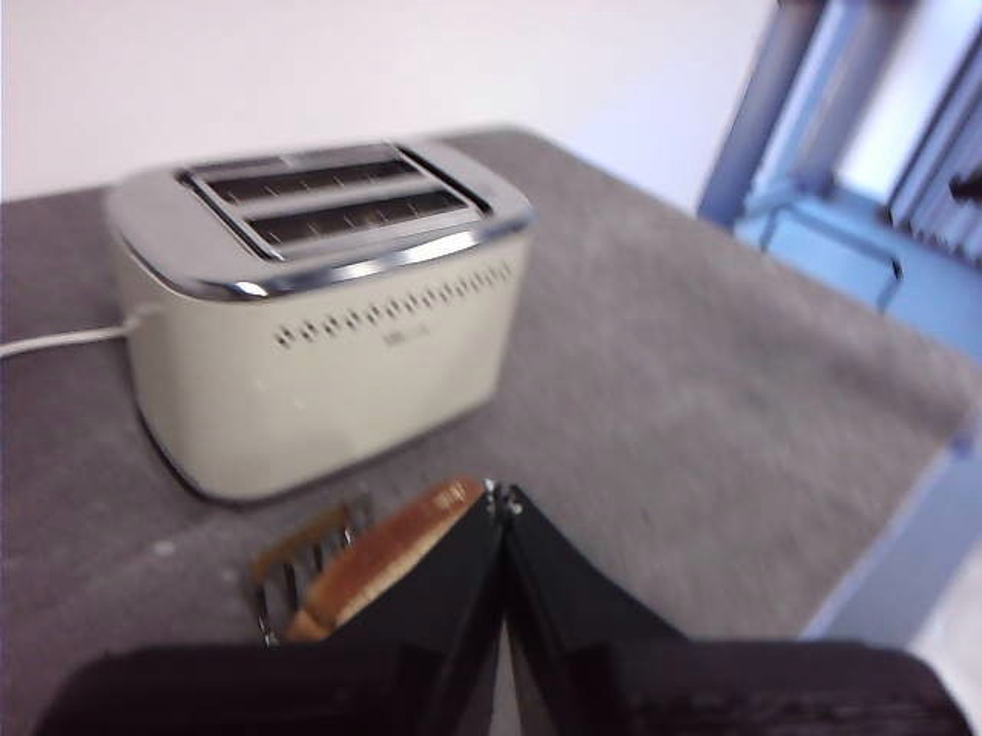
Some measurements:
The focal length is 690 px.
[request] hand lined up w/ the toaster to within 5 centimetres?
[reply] nope
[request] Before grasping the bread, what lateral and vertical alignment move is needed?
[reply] Move the gripper 5.6 centimetres to the left and 10.5 centimetres down.
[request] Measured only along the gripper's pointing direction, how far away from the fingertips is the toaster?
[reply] Around 24.3 centimetres to go.
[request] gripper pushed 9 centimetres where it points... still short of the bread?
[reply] yep
